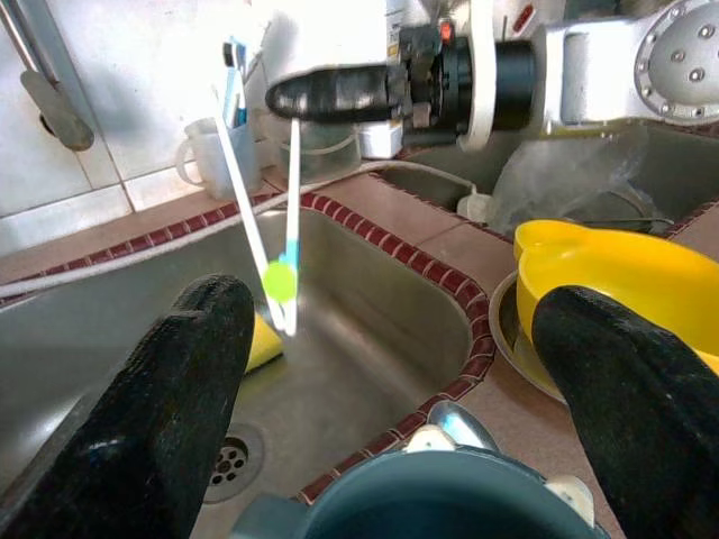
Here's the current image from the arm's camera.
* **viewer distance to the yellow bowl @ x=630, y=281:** 0.282 m.
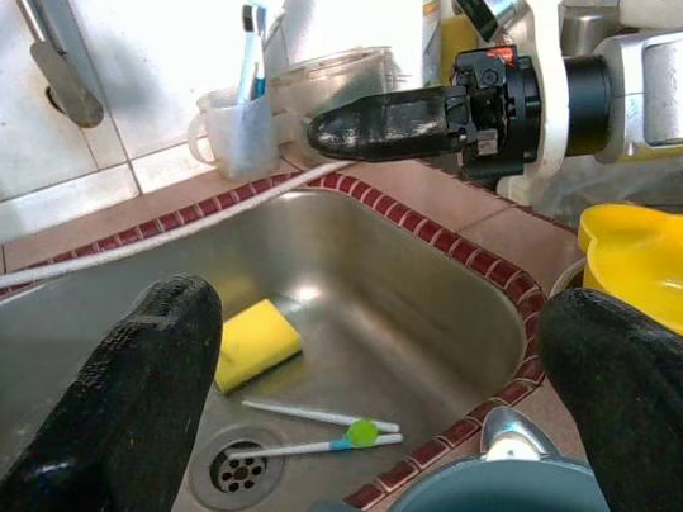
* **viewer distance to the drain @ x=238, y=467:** 0.437 m.
